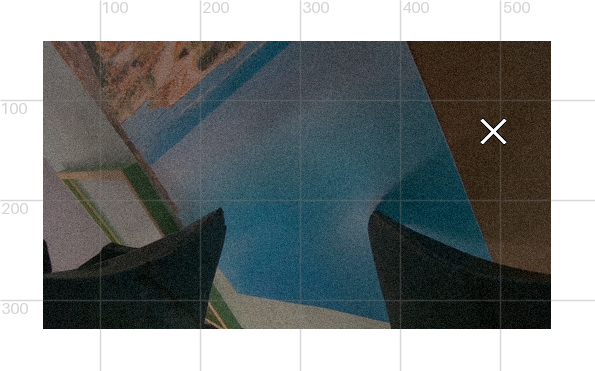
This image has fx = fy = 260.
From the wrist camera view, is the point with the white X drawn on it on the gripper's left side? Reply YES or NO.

NO

